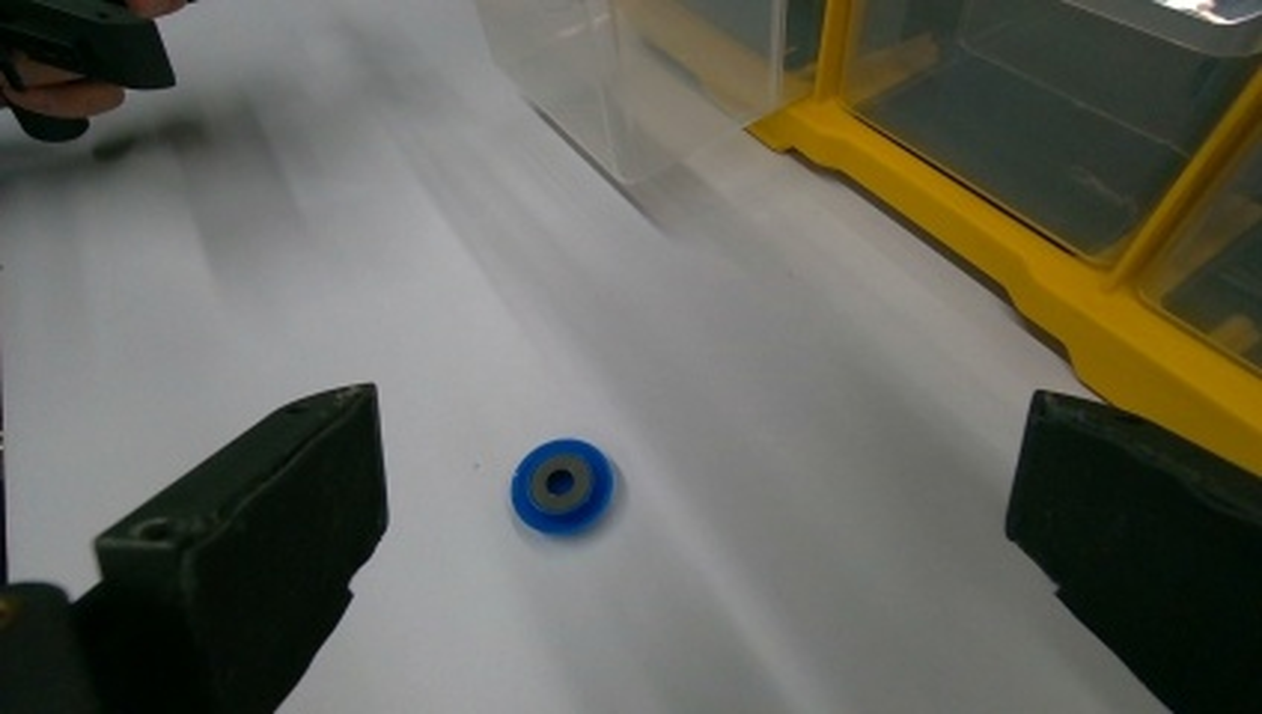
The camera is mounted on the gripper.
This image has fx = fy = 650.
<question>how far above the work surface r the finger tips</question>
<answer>3.2 inches</answer>
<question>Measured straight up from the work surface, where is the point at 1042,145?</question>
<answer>1.9 inches</answer>
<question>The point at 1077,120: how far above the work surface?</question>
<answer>2.4 inches</answer>
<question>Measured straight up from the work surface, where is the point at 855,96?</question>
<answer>1.3 inches</answer>
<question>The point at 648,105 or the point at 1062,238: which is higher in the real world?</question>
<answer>the point at 648,105</answer>
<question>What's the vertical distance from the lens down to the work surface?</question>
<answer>6.9 inches</answer>
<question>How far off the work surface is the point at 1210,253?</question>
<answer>1.8 inches</answer>
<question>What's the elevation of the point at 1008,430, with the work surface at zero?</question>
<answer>0.0 inches</answer>
